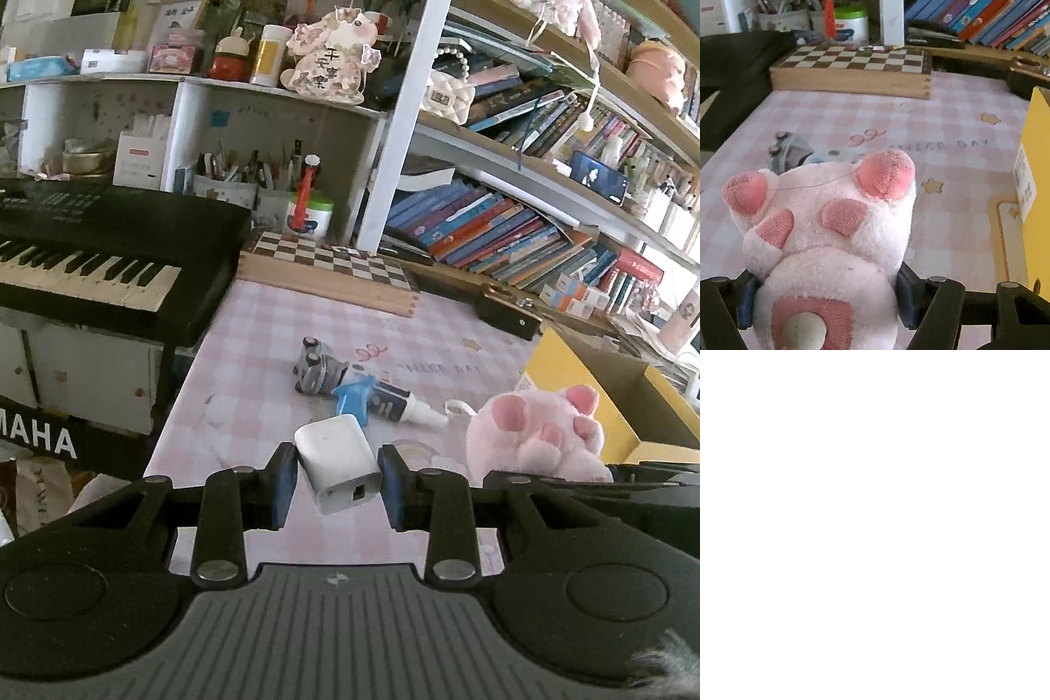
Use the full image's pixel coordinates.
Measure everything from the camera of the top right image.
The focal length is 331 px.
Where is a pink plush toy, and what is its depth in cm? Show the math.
Position in the image: (827, 233)
Edge pixels: (749, 272), (906, 248)
Apparent size = sqrt((906 - 749)**2 + (272 - 248)**2) = 159 px
Actual size ~ 5.5 cm
Distance from the camera = focal length * actual size / apparent size = 331 * 5.5 / 159 = 11.4 cm
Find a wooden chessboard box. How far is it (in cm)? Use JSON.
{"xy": [854, 70], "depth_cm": 52.7}
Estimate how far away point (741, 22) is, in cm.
78.0
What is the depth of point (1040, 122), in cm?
27.2
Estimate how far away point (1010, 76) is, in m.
0.515
